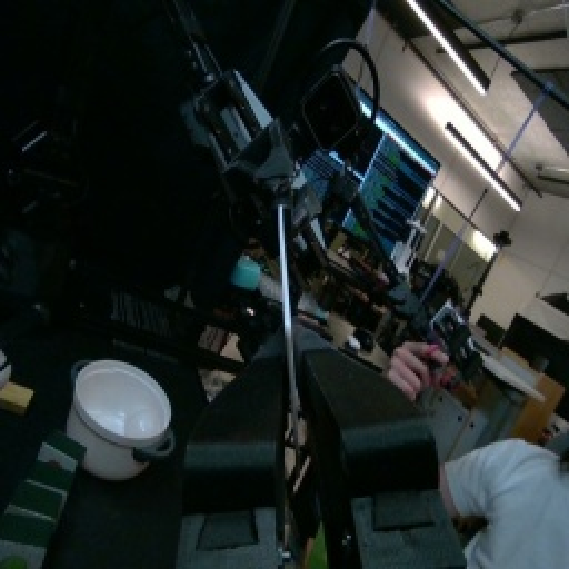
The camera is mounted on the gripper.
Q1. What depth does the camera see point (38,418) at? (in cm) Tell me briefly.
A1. From the lens, point (38,418) is about 39.9 centimetres away.

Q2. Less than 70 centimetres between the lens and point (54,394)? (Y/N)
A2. Y

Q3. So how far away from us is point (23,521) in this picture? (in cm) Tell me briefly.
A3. Seen from the camera, point (23,521) lies at a depth of 27.2 centimetres.

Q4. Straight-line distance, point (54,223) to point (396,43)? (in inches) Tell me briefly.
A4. The 3D distance between point (54,223) and point (396,43) comes to 159.2 inches.

